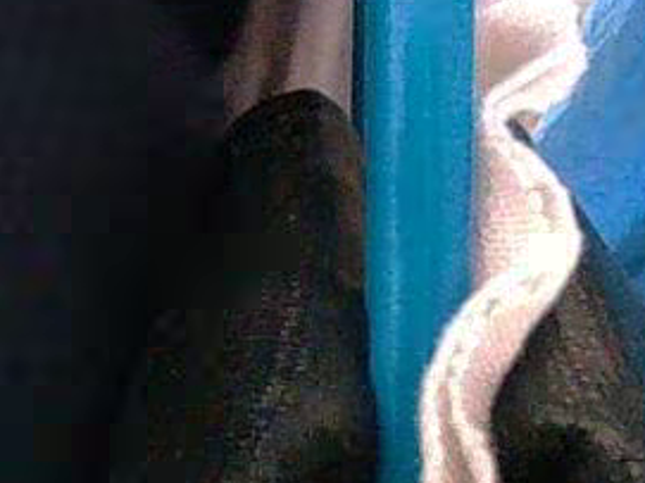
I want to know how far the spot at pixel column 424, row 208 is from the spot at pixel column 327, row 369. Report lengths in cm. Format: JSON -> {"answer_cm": 1.2}
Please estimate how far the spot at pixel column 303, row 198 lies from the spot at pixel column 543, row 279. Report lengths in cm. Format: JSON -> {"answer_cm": 1.7}
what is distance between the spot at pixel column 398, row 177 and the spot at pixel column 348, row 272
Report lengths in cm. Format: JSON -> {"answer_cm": 0.7}
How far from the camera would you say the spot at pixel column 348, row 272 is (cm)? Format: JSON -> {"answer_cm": 6.5}
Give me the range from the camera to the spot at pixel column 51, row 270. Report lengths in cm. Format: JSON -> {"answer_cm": 7.0}
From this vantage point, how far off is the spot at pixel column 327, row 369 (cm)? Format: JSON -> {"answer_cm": 6.0}
